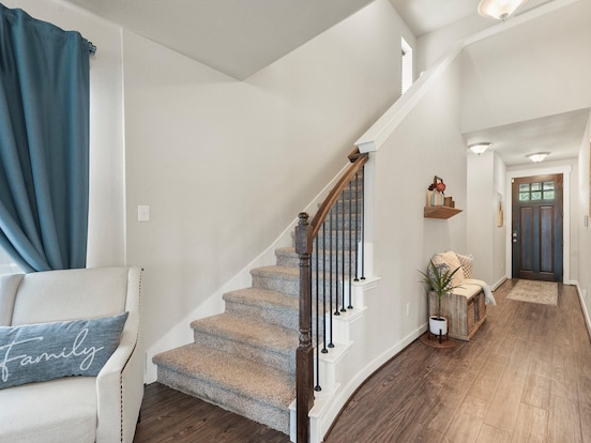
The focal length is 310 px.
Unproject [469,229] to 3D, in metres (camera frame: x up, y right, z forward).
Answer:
(-0.16, 3.38, 5.90)

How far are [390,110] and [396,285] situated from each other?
1649 mm

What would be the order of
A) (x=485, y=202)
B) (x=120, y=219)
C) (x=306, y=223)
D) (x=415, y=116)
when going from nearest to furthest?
(x=306, y=223) < (x=120, y=219) < (x=415, y=116) < (x=485, y=202)

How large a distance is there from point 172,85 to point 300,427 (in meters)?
2.55

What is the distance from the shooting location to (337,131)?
4208 millimetres

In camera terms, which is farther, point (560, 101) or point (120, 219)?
point (560, 101)

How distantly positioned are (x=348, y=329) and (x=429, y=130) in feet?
8.21

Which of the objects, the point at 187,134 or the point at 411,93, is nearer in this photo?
the point at 187,134

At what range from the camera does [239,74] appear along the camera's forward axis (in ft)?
9.25

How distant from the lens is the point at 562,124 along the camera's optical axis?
3962 mm

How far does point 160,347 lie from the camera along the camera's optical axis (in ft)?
8.05

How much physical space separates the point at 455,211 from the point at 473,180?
102 inches

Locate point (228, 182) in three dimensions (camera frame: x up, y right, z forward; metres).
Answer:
(0.36, -0.61, 2.89)

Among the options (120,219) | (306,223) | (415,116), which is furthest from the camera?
(415,116)

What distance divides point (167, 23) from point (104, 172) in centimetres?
111

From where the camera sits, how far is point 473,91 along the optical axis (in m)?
4.33

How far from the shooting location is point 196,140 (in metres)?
2.65

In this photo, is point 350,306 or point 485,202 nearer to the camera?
point 350,306

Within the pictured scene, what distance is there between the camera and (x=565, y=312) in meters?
4.17

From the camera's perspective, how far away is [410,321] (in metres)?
3.14

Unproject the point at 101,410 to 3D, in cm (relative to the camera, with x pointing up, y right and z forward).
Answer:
(-81, -83, 136)

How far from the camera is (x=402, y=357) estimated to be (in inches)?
111

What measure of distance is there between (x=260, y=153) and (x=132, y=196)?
1307mm
